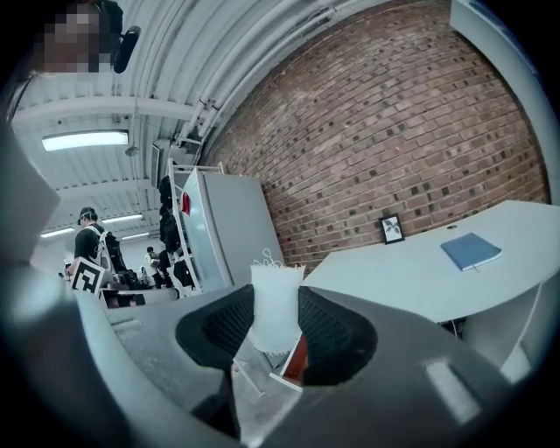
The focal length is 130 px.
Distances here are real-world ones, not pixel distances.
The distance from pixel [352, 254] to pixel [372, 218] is 24 cm.
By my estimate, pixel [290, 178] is 99 cm from the camera.
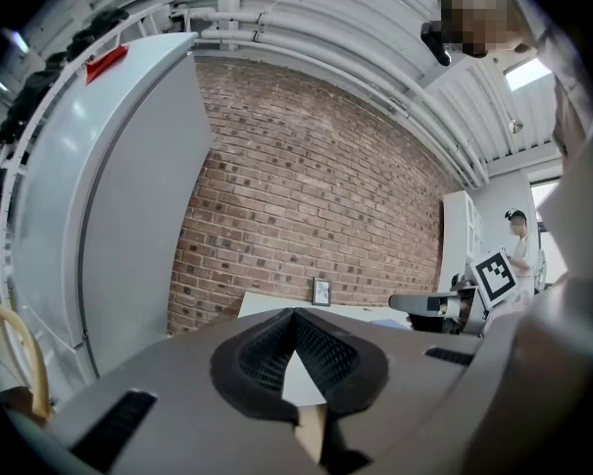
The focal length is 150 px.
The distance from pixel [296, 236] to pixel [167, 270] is 67 cm.
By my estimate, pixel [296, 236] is 82 cm from the camera.
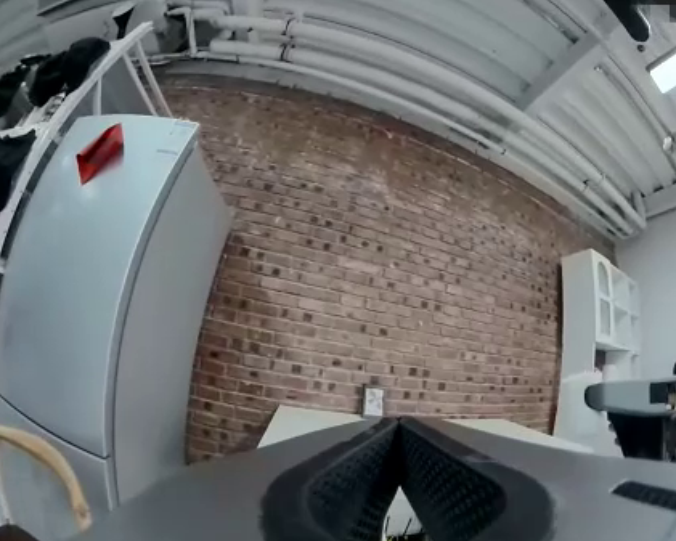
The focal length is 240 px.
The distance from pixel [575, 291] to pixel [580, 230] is 90 cm.
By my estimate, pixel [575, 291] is 115 cm from the camera.
